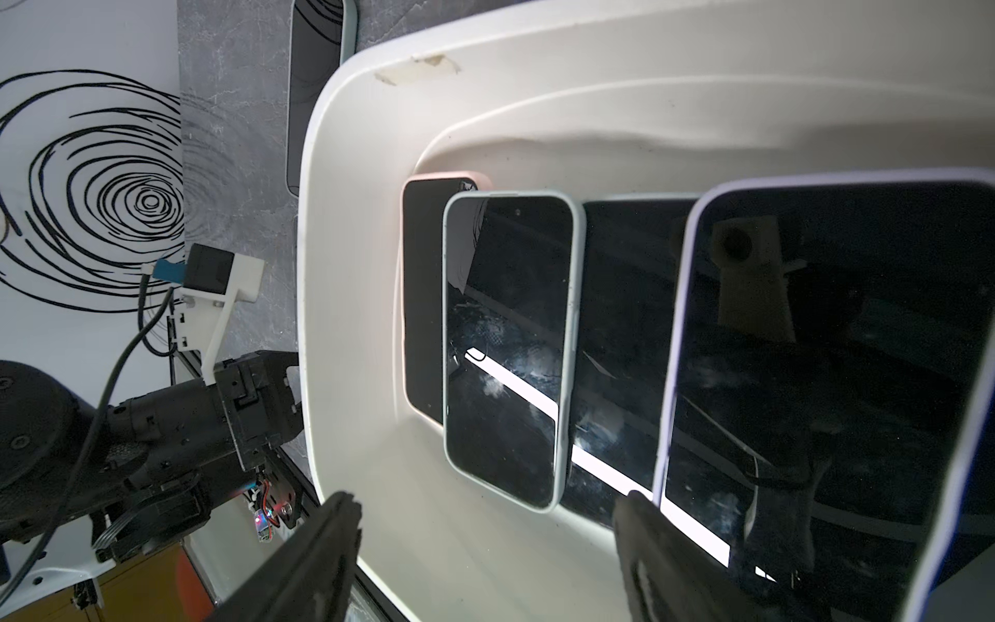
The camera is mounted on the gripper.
Right now, the phone located at (513, 236) is 107 mm from the gripper tips.
